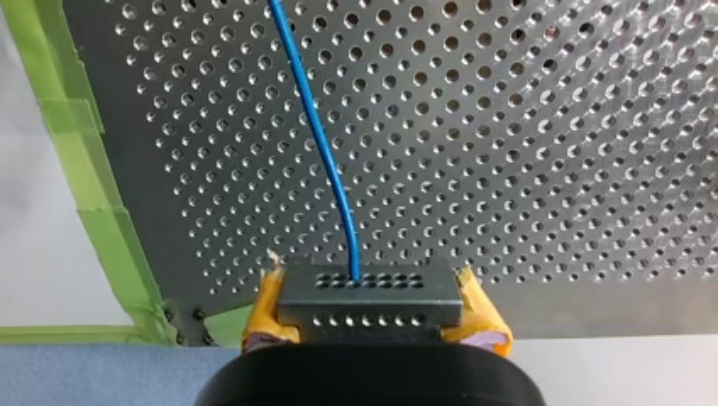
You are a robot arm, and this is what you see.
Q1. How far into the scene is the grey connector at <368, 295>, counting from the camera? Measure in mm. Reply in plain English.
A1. The range from the camera to the grey connector at <368, 295> is 116 millimeters.

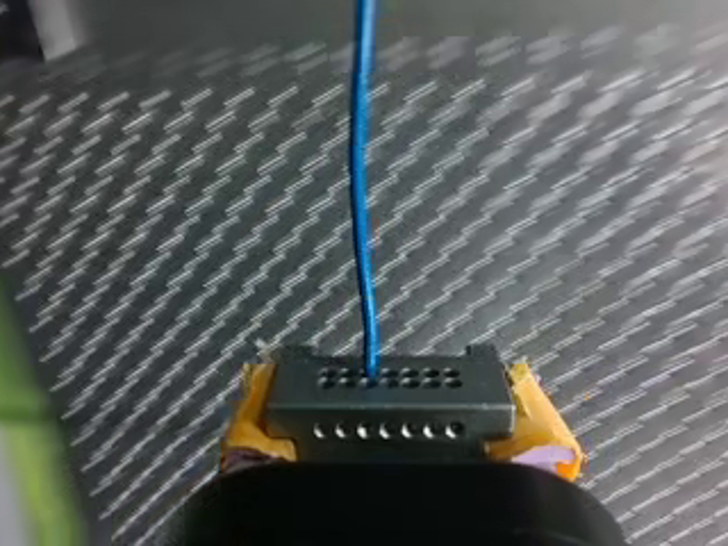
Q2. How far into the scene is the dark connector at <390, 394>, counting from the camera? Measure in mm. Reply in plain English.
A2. The range from the camera to the dark connector at <390, 394> is 116 millimeters.

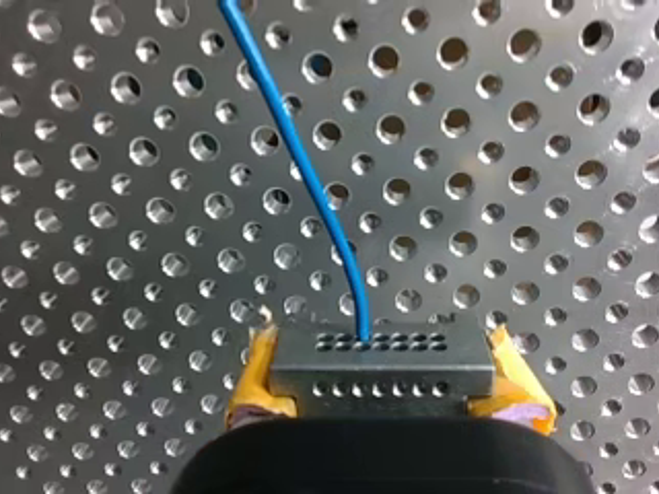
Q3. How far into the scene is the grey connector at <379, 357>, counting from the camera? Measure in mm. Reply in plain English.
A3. The range from the camera to the grey connector at <379, 357> is 115 millimeters.

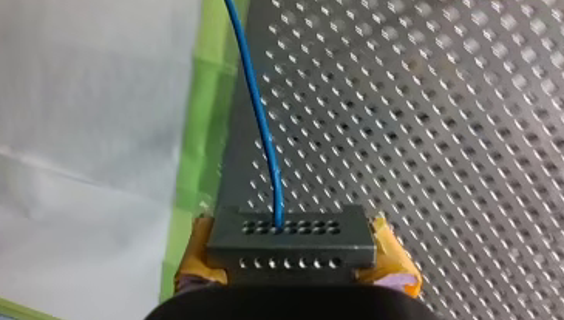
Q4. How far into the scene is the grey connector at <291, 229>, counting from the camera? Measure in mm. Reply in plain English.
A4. The range from the camera to the grey connector at <291, 229> is 122 millimeters.

